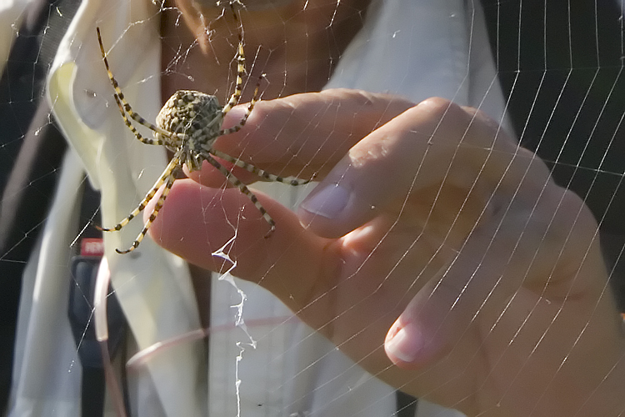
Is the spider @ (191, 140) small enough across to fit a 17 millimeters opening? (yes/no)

no

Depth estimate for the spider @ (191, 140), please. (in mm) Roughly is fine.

141

